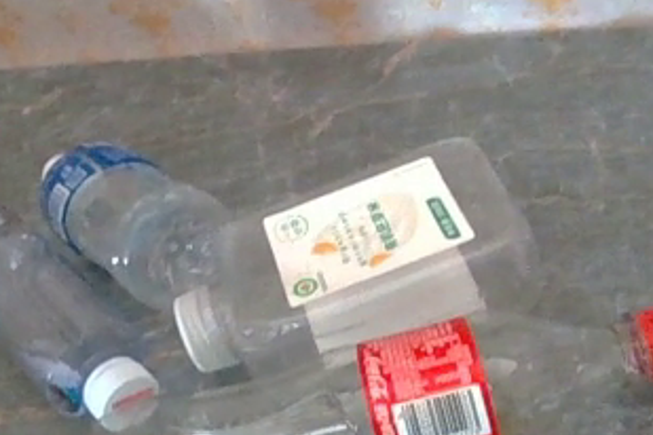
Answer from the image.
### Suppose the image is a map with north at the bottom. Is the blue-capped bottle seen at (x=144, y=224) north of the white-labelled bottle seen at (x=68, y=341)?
No

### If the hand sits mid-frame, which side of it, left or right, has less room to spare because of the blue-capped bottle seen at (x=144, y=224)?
Left

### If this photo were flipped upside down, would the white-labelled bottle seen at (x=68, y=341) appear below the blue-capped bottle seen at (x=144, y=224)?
No

